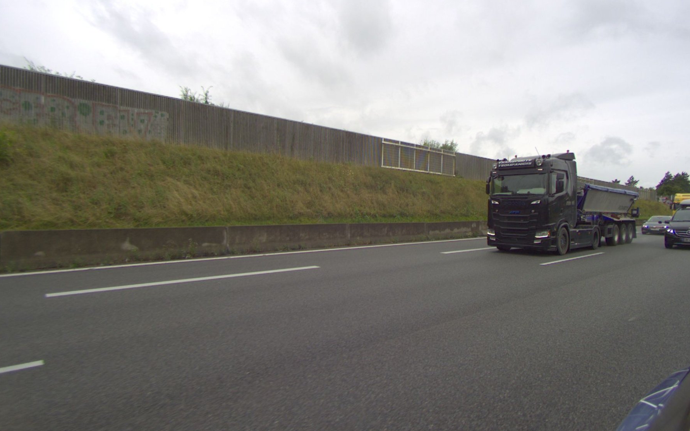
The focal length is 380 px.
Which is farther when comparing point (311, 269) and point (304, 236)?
point (304, 236)

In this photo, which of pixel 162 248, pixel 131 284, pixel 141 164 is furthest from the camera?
pixel 141 164

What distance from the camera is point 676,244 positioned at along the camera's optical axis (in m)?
17.8

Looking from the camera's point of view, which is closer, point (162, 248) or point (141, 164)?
point (162, 248)

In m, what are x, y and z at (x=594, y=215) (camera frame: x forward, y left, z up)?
(18.07, -11.69, -0.01)

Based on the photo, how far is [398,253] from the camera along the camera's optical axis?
1383cm

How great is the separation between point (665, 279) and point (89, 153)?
2005cm

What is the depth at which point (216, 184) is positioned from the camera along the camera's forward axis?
18228 mm

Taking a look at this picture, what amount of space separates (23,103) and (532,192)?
71.0 ft

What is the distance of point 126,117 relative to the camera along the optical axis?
765 inches

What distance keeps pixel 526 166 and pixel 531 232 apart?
7.75ft

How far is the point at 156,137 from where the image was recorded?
19637 millimetres

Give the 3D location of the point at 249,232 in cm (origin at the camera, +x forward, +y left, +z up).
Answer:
(1421, 351, -60)

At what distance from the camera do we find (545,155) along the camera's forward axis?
565 inches

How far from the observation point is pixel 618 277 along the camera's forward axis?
29.3 feet

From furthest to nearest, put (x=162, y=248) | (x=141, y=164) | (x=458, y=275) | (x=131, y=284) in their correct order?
(x=141, y=164) → (x=162, y=248) → (x=458, y=275) → (x=131, y=284)

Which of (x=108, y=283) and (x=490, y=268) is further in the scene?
(x=490, y=268)

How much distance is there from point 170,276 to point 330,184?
50.9 feet

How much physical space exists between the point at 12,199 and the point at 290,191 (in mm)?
11523

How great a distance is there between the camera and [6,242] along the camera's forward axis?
9468 mm

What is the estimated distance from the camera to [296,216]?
1940 centimetres

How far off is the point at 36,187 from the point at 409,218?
1883 centimetres

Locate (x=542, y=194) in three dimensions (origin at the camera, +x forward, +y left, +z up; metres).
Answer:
(13.96, -7.16, 0.76)
